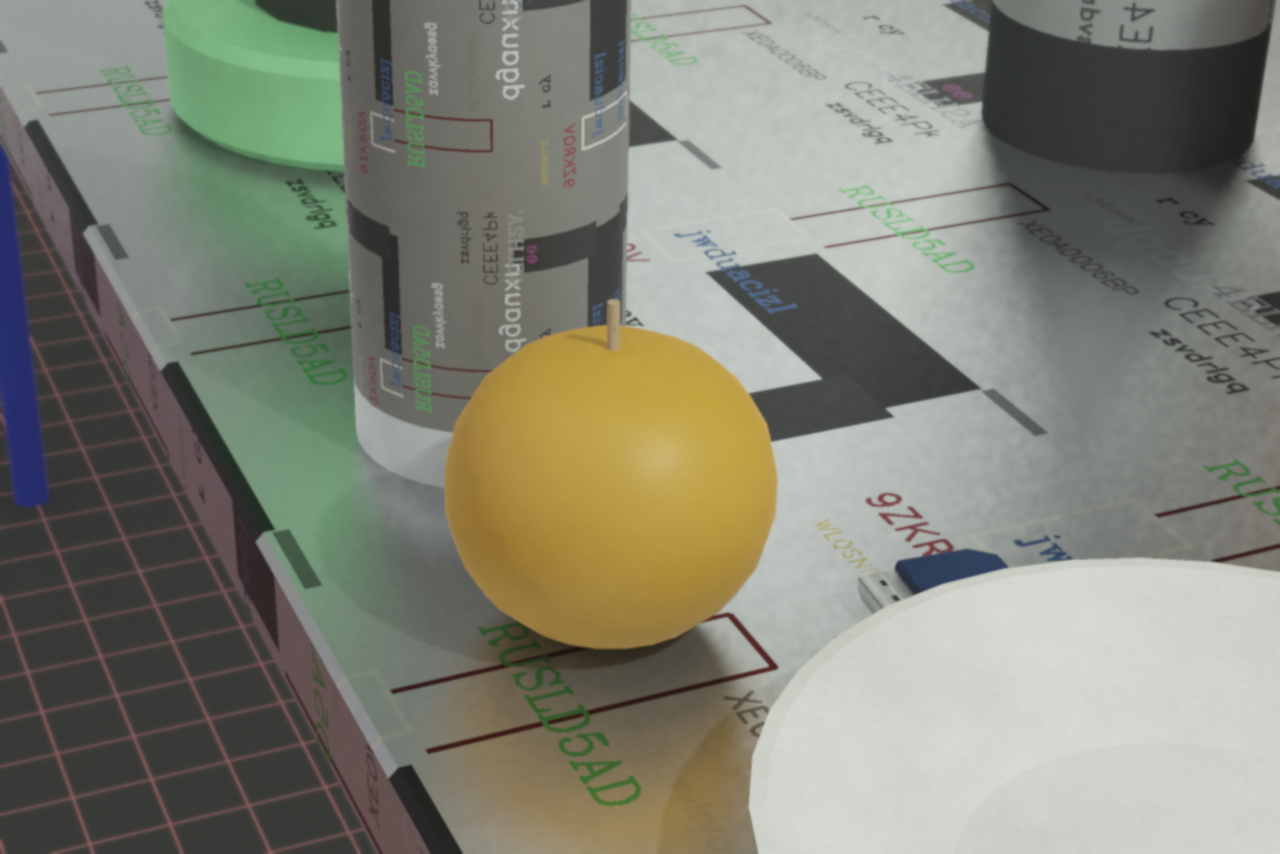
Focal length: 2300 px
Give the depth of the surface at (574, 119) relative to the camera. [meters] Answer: Maybe 0.496 m.
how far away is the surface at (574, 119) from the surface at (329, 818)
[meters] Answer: My estimate is 1.122 m.
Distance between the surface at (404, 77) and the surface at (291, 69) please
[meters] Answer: It's about 0.207 m.
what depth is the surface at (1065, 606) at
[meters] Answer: Roughly 0.458 m from the viewpoint.
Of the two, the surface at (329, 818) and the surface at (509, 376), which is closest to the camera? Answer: The surface at (509, 376).
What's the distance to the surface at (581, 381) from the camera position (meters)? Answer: Approximately 0.448 m.
